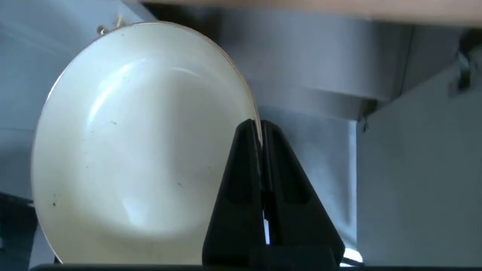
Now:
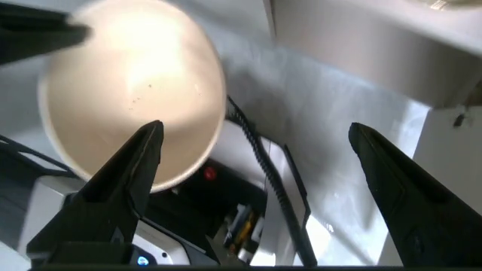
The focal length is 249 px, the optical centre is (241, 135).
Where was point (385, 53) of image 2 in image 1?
[317, 95]
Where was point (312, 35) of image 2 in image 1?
[266, 92]
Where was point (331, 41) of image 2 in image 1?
[280, 94]
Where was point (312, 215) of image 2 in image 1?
hidden
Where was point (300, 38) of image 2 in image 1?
[259, 96]
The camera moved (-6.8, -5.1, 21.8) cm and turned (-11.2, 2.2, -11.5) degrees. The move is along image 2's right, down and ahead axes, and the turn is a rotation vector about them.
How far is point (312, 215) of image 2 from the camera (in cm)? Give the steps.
In image 1: hidden, so can't triangulate
Depth ≈ 73.1 cm
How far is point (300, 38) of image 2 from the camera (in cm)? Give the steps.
In image 1: (259, 96)
Lens distortion: small
Corrected for the turn = (259, 96) rotated by (11.2, -2.2, 11.5) degrees = (263, 48)
Shift in x = 263 - 300 = -37 px
Pixels from centre = 263 - 241 = 22 px
Depth = (focal length * move right - pixels from centre * move ahead) / shift = (249 * (-6.8) - 22 * 21.8) / (-37) = (-1693.2 - 479.6) / (-37) = -2172.8 / (-37) = 58.7 cm
